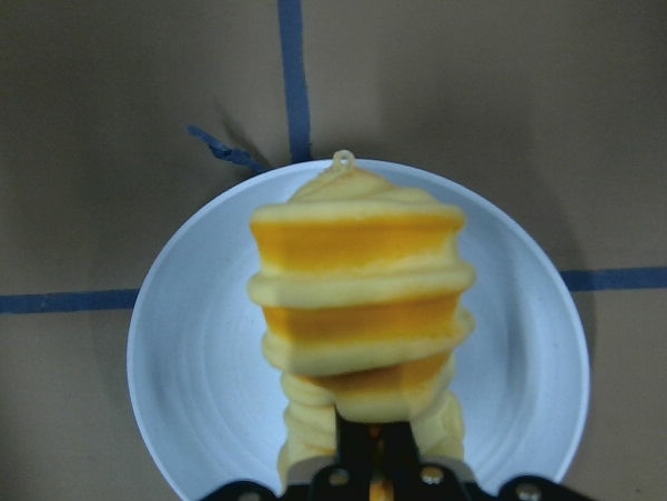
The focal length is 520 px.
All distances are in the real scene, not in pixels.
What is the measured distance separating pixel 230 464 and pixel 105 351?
0.281 ft

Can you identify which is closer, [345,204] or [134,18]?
[345,204]

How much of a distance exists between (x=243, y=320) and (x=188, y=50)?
0.410 ft

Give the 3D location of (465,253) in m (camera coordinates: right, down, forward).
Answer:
(0.058, 0.001, 0.226)

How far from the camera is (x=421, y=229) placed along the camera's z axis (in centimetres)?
11.3

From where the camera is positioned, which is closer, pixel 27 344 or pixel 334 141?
pixel 334 141

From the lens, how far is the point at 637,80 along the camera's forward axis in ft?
0.688

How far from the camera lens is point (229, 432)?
0.853ft

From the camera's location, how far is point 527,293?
0.220 metres

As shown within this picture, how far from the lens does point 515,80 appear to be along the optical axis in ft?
0.703

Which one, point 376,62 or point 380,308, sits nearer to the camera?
point 380,308

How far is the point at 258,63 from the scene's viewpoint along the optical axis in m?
0.223

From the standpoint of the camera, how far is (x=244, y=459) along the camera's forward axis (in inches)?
10.31

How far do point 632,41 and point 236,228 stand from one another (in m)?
0.179

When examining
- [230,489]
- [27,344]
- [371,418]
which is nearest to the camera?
[230,489]

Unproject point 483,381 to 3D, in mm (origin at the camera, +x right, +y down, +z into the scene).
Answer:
(71, 62, 245)

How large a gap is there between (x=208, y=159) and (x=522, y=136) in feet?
0.454

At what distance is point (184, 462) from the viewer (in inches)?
9.81

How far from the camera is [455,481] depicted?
112 millimetres

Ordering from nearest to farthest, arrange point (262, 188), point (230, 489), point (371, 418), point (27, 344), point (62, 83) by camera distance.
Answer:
1. point (230, 489)
2. point (371, 418)
3. point (262, 188)
4. point (62, 83)
5. point (27, 344)

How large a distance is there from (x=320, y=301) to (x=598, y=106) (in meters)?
0.164

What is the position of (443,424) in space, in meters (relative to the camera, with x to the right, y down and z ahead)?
(0.029, 0.045, 0.135)

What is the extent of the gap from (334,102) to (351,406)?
0.460 feet
